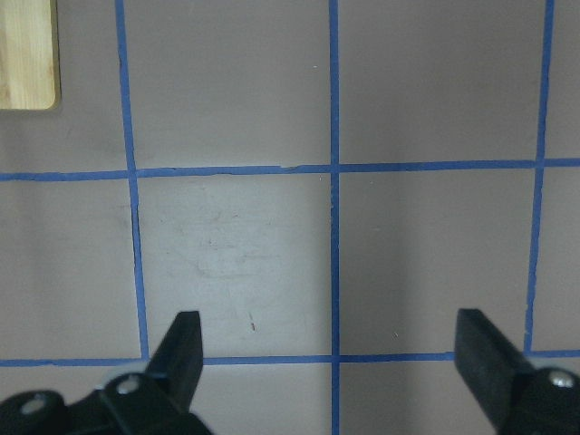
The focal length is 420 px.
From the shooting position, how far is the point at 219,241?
1.675 ft

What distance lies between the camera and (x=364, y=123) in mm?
489

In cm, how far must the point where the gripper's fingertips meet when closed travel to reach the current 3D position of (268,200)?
35.1

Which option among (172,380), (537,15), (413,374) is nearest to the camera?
(172,380)

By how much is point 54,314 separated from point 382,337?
0.41 m

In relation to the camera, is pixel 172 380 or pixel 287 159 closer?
pixel 172 380

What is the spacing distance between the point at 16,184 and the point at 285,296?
0.35 meters

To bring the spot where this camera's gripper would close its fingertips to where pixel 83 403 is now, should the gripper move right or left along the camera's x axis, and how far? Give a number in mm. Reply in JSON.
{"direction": "left", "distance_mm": 62}

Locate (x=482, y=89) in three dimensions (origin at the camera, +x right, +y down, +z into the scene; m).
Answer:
(0.211, -0.145, 0.483)

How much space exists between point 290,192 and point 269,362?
21.7cm

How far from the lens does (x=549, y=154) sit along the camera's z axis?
49.3 cm

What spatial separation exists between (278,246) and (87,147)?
0.829ft

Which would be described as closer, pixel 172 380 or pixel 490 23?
pixel 172 380

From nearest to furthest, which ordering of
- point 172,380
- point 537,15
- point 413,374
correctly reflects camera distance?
point 172,380 < point 537,15 < point 413,374

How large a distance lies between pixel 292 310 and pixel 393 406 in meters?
0.18

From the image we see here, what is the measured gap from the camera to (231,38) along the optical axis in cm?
47.6

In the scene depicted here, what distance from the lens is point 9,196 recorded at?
504 mm

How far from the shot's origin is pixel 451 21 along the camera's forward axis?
0.47 meters

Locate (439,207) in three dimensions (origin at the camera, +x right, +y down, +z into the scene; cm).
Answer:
(16.9, -1.0, 50.2)

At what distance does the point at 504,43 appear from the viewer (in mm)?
475

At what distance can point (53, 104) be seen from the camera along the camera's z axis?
18.95 inches

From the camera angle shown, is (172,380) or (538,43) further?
(538,43)

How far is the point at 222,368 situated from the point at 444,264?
0.30 meters

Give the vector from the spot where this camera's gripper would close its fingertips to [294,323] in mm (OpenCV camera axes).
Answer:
(-14, 95, 366)

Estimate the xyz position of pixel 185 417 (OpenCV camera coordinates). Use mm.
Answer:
(-22, 39, 81)

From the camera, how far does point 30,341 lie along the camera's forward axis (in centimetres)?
53.1

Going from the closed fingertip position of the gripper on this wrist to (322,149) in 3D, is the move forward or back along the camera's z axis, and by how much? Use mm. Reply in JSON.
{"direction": "forward", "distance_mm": 334}
